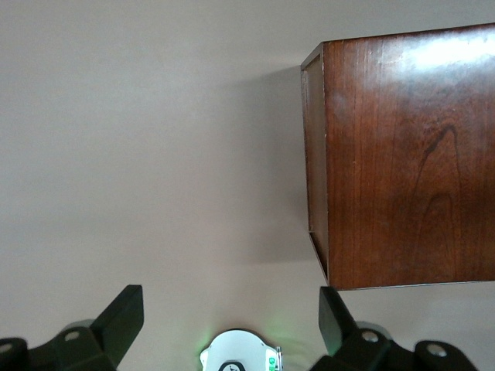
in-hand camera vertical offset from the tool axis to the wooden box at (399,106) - up by 14.7 cm
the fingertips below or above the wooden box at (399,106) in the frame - below
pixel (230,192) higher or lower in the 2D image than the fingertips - higher
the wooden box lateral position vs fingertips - right by 19.8 cm
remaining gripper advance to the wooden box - 22.4 cm
